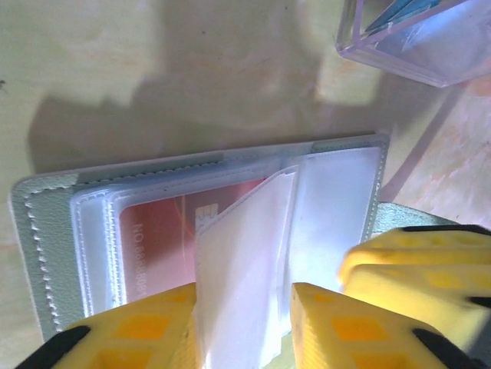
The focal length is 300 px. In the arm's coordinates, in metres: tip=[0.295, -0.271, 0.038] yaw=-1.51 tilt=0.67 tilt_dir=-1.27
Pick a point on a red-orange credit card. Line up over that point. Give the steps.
Red-orange credit card: at (157, 246)
Going straight down, the gripper lands at: (234, 266)
Gap right in the picture ≈ -0.023 m
Gap up in the picture ≈ 0.013 m
Picture right, in the arm's axes = (cos(yaw), sin(yaw)) = (cos(-1.51), sin(-1.51)) = (0.061, -0.998)
Picture up, in the arm's axes = (-sin(yaw), cos(yaw)) = (0.998, 0.061)
Move = gap right × picture right + gap up × picture up = -0.023 × (0.061, -0.998) + 0.013 × (0.998, 0.061) = (0.012, 0.024) m
New position = tip + move = (0.295, -0.271) + (0.012, 0.024) = (0.307, -0.247) m
Distance to move = √(0.012² + 0.024²) = 0.027 m
Lined up before the move (within 0.02 m)? 0.027 ≥ 0.02, so no
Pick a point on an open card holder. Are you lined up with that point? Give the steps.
Open card holder: at (46, 223)
Going straight down, the gripper lands at: (234, 266)
Gap right in the picture ≈ -0.049 m
Gap up in the picture ≈ 0.025 m
Picture right, in the arm's axes = (cos(yaw), sin(yaw)) = (cos(-1.51), sin(-1.51)) = (0.061, -0.998)
Picture up, in the arm's axes = (-sin(yaw), cos(yaw)) = (0.998, 0.061)
Move = gap right × picture right + gap up × picture up = -0.049 × (0.061, -0.998) + 0.025 × (0.998, 0.061) = (0.022, 0.050) m
New position = tip + move = (0.295, -0.271) + (0.022, 0.050) = (0.317, -0.221) m
Distance to move = √(0.022² + 0.050²) = 0.055 m
Lined up (within 0.02 m)? 0.055 ≥ 0.02, so no
